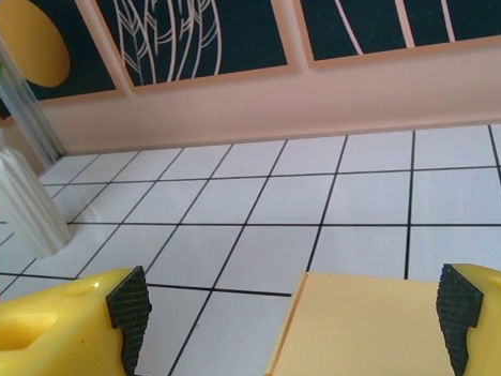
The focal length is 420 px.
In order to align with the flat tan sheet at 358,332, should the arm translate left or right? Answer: From what I can see, right.
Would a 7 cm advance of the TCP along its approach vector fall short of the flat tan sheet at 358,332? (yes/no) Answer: yes
